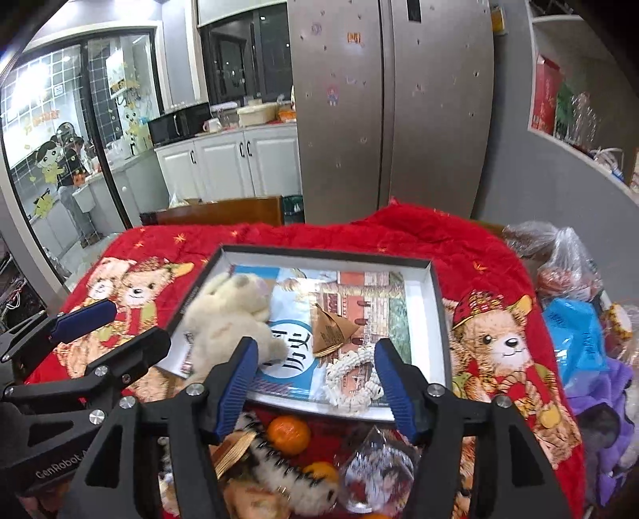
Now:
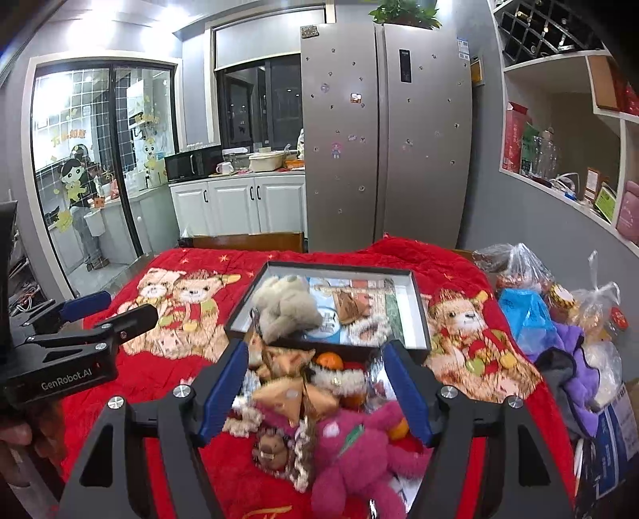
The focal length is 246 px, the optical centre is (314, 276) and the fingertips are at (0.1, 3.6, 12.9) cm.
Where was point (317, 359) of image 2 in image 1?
[268, 429]
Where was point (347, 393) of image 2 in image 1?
[302, 512]
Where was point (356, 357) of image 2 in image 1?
[333, 425]
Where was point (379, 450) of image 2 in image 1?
out of view
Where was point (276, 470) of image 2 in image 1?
out of view
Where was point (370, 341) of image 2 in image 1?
[357, 398]
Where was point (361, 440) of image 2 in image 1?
out of view
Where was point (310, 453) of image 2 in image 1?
out of view
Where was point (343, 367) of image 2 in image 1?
[307, 449]
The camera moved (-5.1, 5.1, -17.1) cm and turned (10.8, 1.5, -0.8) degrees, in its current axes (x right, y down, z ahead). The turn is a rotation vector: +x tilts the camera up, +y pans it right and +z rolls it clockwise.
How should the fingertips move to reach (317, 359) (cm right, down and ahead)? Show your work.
In image 1: (268, 429)
Lens distortion: too large to triangulate
Estimated depth ≈ 32.8 cm
Right of the camera ≈ 0.4 cm
Down from the camera ≈ 11.6 cm
Offset = (right, down, depth) − fingertips = (0.4, 11.6, 32.8) − (0.1, 3.6, 12.9) = (0.3, 8.0, 19.9) cm
Between the fingers? no
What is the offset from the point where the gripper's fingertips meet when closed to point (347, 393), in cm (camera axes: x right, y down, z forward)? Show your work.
In image 1: (302, 512)
Lens distortion: too large to triangulate
Estimated depth ≈ 24.7 cm
Right of the camera ≈ 3.6 cm
Down from the camera ≈ 12.9 cm
Offset = (right, down, depth) − fingertips = (3.6, 12.9, 24.7) − (0.1, 3.6, 12.9) = (3.5, 9.3, 11.8) cm
Between the fingers? no
